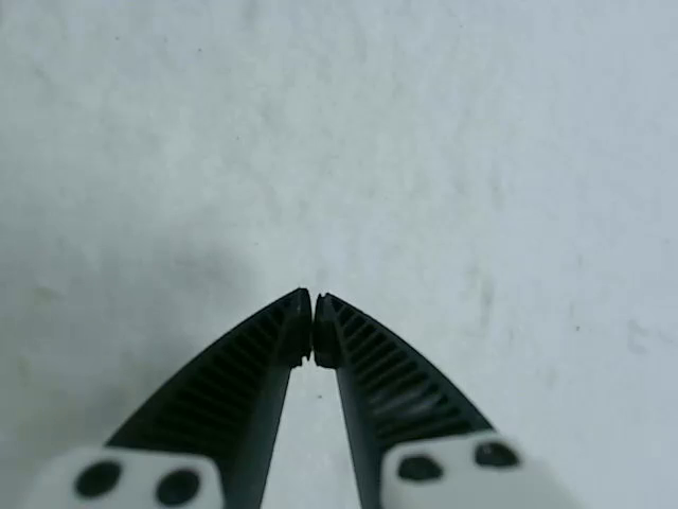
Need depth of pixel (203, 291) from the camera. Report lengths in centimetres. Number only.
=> 15.2
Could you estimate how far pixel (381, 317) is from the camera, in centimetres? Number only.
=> 17.6
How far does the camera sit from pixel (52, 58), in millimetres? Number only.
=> 143
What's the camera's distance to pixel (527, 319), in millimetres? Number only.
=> 203
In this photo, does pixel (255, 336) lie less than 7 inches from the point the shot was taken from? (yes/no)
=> yes
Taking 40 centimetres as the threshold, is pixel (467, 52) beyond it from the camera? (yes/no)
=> no
